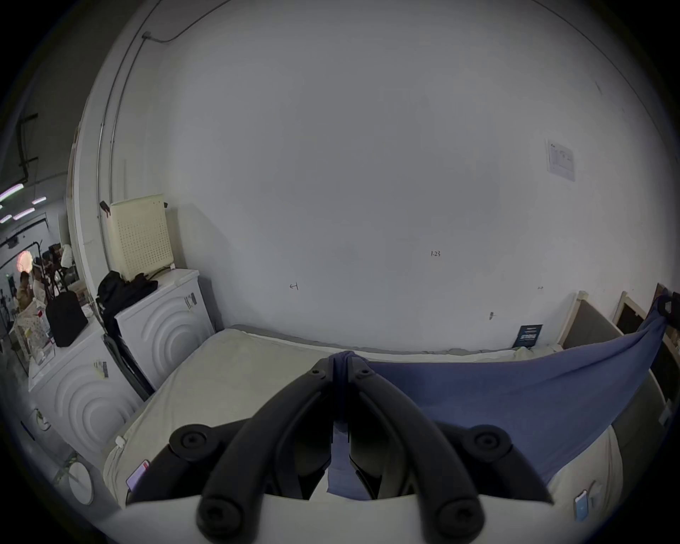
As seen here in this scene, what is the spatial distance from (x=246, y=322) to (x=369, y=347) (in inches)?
30.94

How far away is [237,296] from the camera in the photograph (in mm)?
1142

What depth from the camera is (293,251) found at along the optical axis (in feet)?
3.073

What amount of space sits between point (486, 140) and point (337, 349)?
1.159 metres

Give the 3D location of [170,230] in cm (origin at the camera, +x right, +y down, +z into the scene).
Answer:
(-124.6, -31.1, 112.0)

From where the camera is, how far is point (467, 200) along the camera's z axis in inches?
26.43

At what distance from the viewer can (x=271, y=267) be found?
39.40 inches

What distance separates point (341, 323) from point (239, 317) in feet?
2.288

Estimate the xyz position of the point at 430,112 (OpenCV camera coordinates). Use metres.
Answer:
(0.358, -0.634, 0.579)

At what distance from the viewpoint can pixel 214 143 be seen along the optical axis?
82.5 cm

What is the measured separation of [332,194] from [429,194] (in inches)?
15.65

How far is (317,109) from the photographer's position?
2.208 ft

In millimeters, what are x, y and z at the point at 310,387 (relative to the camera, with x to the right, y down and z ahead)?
(-13, 50, 77)

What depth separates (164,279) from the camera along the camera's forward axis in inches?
34.48

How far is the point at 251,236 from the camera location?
3.170ft

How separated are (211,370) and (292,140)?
1.100 m

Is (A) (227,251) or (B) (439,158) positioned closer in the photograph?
(B) (439,158)

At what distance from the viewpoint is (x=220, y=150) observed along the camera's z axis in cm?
83.5

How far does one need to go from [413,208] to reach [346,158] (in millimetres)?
337

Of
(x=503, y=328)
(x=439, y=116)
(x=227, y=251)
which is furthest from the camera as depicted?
(x=227, y=251)

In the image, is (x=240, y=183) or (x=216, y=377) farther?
(x=240, y=183)

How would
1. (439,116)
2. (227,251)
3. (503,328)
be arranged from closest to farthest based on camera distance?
(439,116)
(503,328)
(227,251)
